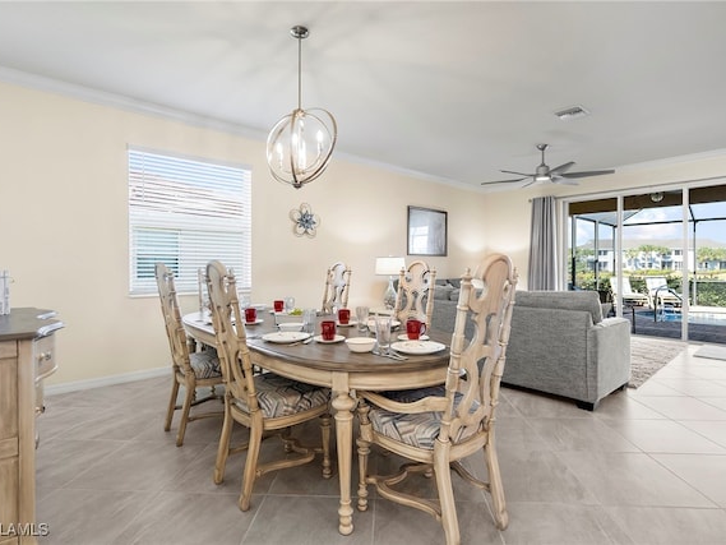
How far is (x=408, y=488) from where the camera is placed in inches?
72.9

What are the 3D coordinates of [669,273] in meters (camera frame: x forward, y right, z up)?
(5.58, 4.55, -0.02)

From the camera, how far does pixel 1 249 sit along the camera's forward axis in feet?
9.65

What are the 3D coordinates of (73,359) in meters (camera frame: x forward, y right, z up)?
(3.24, -2.43, -0.73)

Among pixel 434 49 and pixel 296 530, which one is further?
pixel 434 49

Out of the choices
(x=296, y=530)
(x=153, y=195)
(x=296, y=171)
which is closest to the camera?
(x=296, y=530)

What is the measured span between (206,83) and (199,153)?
2.97 ft

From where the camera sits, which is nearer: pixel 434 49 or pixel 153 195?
pixel 434 49

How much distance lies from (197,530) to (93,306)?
253cm

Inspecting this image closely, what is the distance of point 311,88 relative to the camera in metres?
3.24

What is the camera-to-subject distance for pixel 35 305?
305 cm

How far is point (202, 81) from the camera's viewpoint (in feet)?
10.3

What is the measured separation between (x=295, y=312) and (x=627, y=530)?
7.10ft

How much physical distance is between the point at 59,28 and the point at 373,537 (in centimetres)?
341

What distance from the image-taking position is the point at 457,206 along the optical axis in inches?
270

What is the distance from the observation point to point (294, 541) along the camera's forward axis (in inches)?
58.6

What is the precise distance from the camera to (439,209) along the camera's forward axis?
21.4 ft

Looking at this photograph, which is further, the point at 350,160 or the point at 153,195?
the point at 350,160

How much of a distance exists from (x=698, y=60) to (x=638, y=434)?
2.71 metres

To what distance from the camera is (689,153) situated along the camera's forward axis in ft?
16.5

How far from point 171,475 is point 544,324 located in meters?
2.75

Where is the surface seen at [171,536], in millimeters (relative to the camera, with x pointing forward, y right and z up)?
(1523, -758, -1048)

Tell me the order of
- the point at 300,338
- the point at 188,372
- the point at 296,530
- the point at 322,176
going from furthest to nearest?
the point at 322,176, the point at 188,372, the point at 300,338, the point at 296,530
